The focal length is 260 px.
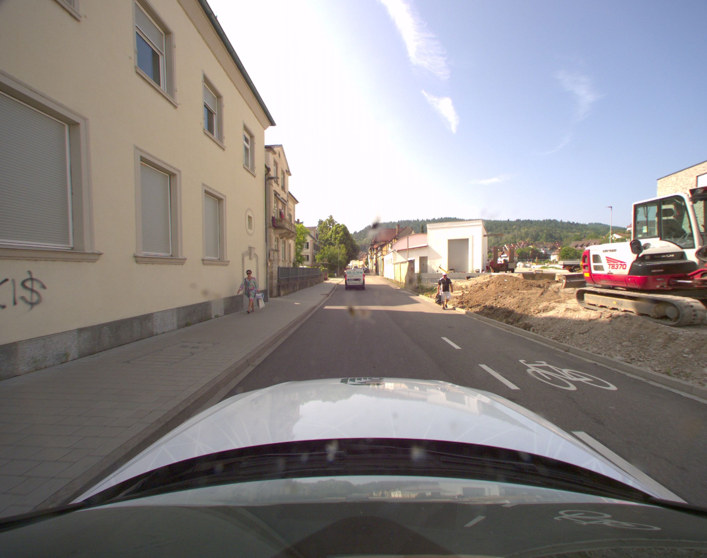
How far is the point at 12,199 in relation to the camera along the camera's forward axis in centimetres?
378

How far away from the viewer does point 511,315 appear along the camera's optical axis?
8826 millimetres

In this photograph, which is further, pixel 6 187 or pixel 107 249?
pixel 107 249

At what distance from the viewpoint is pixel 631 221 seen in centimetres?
637

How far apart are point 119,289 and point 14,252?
1.77 metres

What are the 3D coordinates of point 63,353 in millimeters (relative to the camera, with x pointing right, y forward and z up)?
(-4724, 4245, -1206)

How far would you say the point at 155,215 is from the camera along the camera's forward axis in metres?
6.49

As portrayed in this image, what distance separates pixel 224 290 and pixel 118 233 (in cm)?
435

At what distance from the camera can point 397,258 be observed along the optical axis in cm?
3412

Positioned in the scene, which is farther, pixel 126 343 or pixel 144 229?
pixel 144 229

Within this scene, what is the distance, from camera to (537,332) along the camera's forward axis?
22.5 ft

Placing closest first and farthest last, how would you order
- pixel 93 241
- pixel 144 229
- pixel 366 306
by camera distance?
1. pixel 93 241
2. pixel 144 229
3. pixel 366 306

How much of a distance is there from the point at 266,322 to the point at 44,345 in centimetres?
464

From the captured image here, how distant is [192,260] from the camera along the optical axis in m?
7.63

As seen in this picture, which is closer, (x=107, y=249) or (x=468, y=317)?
(x=107, y=249)

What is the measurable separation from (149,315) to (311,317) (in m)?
5.01

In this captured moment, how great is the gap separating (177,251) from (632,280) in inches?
420

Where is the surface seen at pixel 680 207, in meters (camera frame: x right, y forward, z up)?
(7.67, 6.30, 1.65)

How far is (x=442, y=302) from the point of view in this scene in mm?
12137

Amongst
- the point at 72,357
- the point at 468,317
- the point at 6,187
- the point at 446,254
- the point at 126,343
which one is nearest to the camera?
the point at 6,187

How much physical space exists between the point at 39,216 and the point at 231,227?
6011 mm

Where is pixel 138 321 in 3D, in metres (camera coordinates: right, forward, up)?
(-4.73, 5.68, -0.93)

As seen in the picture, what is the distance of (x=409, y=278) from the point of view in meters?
23.5
